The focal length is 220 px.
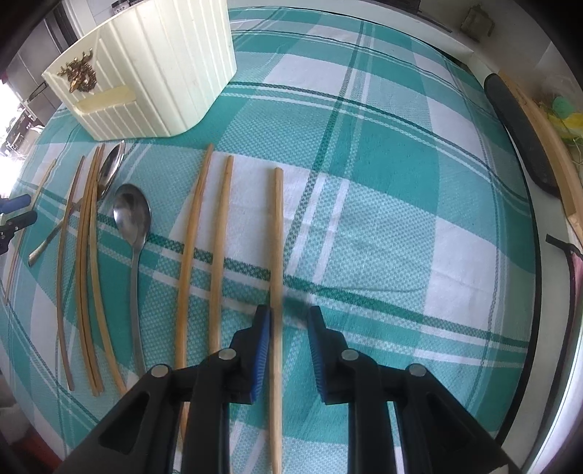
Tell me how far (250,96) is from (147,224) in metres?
0.145

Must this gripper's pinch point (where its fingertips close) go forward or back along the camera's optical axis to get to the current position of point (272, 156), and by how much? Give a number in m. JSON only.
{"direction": "forward", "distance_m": 0.022}

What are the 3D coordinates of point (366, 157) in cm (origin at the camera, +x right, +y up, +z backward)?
(6.0, 7.2, -15.2)

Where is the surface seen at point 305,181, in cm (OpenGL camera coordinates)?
(1.2, 4.8, -14.6)

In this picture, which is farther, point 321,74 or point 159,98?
point 321,74

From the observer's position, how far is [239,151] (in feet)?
0.500

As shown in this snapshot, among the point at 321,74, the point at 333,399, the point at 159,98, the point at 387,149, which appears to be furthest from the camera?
the point at 321,74

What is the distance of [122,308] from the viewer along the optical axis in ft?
0.404

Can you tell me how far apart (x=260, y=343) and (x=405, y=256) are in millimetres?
107

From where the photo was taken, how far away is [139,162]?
0.153 m

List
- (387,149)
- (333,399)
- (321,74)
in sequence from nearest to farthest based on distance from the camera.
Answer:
(333,399), (387,149), (321,74)

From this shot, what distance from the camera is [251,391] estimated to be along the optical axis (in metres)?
0.062

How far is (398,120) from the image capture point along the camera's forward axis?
16.5cm

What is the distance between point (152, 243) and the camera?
0.445ft

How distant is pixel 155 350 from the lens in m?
0.117

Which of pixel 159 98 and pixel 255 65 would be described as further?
pixel 255 65

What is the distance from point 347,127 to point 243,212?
4.40 inches

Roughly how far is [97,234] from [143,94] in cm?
11.7

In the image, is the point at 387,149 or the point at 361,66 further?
the point at 361,66

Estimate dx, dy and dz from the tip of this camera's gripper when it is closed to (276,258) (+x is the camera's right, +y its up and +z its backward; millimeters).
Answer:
(-7, 33, -3)

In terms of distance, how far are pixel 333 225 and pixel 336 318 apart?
5.8 centimetres

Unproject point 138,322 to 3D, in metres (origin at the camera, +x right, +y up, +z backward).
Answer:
(-0.099, -0.047, -0.120)

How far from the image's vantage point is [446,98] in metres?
0.185

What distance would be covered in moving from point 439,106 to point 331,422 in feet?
1.073

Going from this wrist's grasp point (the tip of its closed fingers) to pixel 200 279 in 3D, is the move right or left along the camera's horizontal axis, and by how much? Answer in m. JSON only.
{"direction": "left", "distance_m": 0.054}

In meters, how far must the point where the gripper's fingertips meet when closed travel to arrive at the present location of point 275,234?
0.048

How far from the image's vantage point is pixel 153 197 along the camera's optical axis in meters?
0.144
